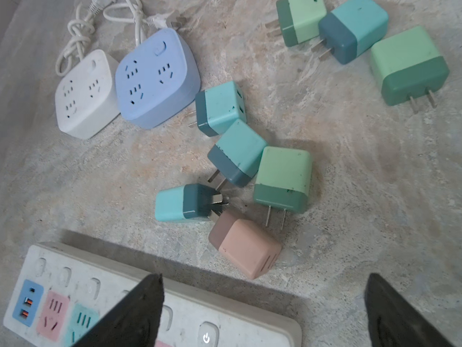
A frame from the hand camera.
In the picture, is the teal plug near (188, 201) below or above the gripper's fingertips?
above
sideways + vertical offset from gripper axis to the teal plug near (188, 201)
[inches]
left 2.2 inches / down 1.5 inches
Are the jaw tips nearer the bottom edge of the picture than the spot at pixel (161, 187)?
yes
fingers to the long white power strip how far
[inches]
about 9.3 inches
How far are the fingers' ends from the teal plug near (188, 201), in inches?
about 4.7 inches
